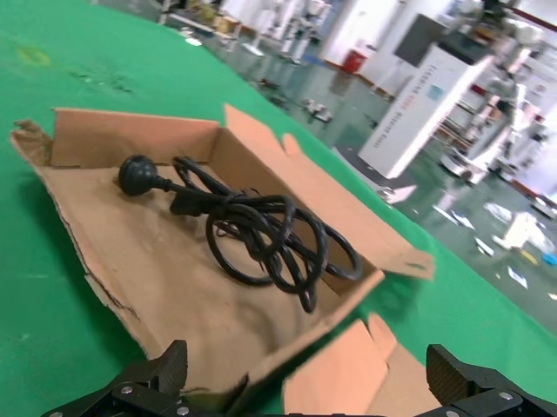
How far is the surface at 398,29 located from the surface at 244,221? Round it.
7.06m
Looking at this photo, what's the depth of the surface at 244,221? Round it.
0.26m
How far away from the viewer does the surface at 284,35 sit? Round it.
5.55m
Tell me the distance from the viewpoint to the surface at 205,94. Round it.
0.60m
